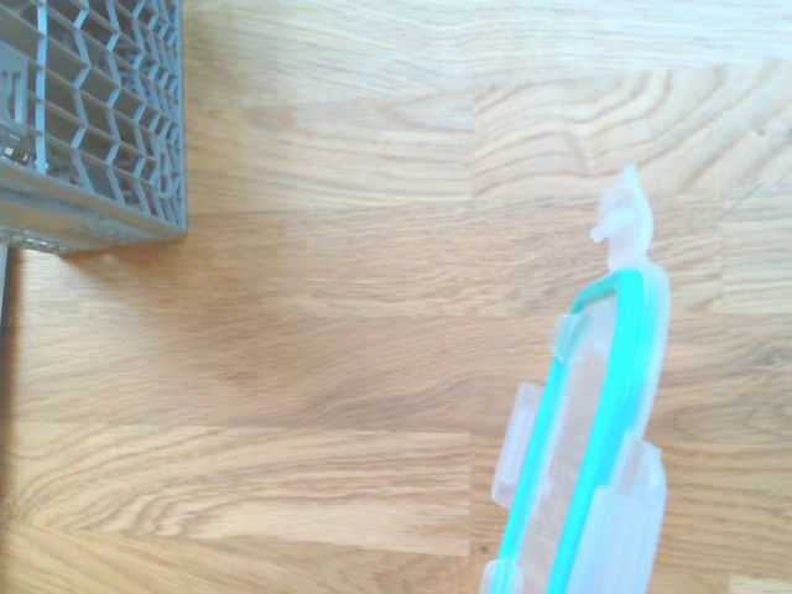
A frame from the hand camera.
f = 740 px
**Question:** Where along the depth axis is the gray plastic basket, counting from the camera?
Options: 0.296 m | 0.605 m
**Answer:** 0.296 m

